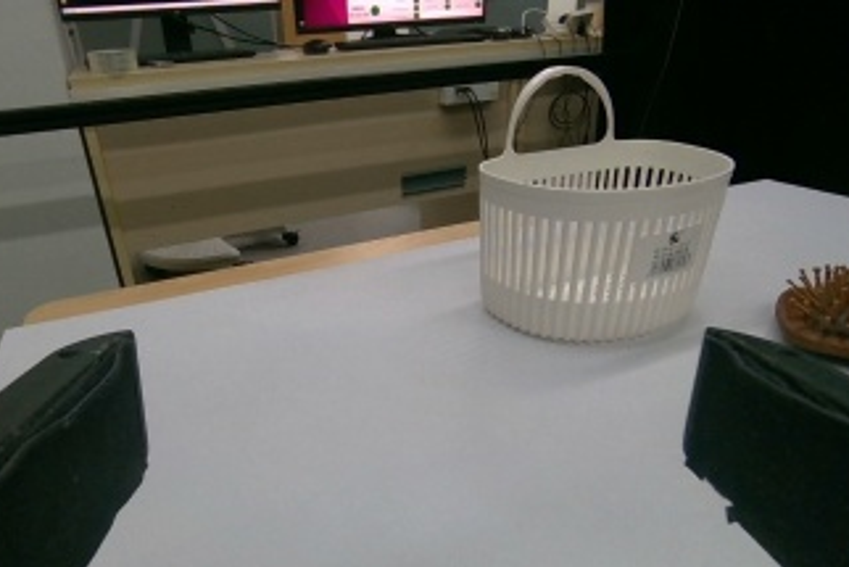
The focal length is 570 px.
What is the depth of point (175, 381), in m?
0.354
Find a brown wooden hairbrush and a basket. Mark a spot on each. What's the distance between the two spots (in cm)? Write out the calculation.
Brown wooden hairbrush: at (842, 309), depth ≈ 33.9 cm
Basket: at (597, 212), depth ≈ 31.9 cm
Gap in the image plane ≈ 16.5 cm
Depth gap = 33.9 − 31.9 = 2.0 cm
Distance = √(gap in the image plane² + depth gap²) = √(16.5² + 2.0²) = 16.6 cm
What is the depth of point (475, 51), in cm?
158.3
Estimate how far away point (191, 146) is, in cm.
140.3
